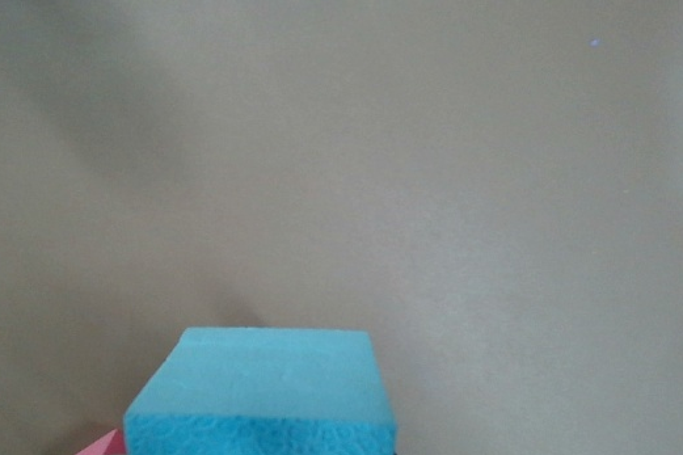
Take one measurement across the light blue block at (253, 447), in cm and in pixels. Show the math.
True span ~ 5.6 cm
Endpoints: (127, 447), (393, 447)
Span in the image = 393 - 127 = 266 px
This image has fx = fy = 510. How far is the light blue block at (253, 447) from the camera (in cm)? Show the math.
Distance = focal length * true span / span in the image = 510 * 5.6 / 266 = 10.7 cm
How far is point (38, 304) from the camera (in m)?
0.442
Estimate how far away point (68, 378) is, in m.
0.461
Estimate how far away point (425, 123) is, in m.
0.419
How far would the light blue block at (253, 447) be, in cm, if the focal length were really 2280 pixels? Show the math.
Distance = focal length * true span / span in the image = 2280 * 5.6 / 266 = 48.0 cm
